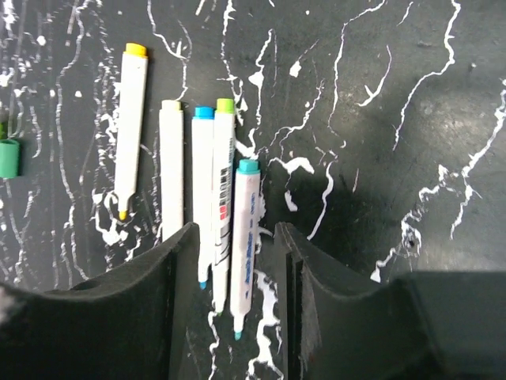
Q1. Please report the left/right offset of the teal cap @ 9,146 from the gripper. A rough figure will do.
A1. 18 cm to the left to line up with the teal cap @ 9,146.

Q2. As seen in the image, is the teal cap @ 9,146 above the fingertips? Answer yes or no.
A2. Yes.

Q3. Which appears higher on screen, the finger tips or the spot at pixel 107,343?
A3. In the image, the finger tips appear higher than the spot at pixel 107,343.

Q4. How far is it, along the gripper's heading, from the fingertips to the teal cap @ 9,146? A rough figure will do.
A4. Close to 10 cm.

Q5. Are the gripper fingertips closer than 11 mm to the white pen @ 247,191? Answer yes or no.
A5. No.

